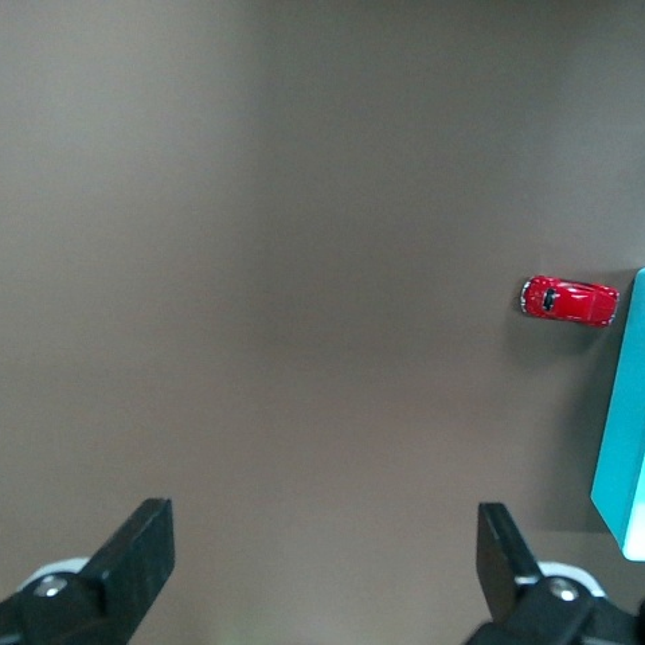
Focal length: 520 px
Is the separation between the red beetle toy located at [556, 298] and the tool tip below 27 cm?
nope
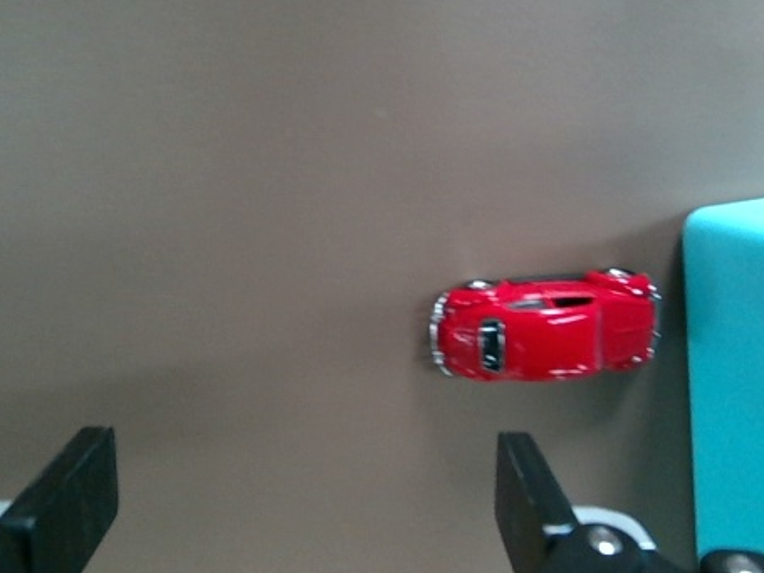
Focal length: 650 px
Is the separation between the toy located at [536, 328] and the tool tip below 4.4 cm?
nope
